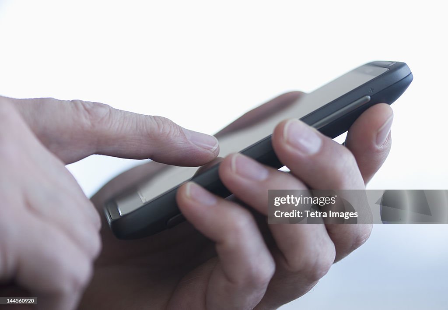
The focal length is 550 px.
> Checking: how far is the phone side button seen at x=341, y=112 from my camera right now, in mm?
179 mm
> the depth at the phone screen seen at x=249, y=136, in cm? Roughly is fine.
20 cm
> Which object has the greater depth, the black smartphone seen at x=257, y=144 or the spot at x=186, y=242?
the spot at x=186, y=242
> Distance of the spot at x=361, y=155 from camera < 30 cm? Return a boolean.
true
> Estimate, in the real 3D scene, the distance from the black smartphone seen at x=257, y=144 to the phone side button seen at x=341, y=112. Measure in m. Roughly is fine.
0.03 m
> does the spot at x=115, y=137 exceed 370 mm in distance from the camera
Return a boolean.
false
